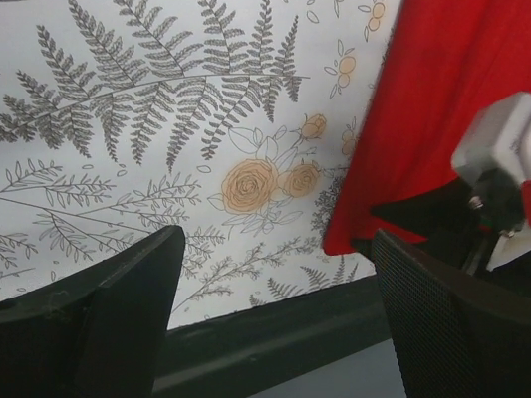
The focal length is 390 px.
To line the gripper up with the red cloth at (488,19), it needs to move 6.0 inches to the right.
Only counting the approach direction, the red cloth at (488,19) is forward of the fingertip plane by 7.6 inches.
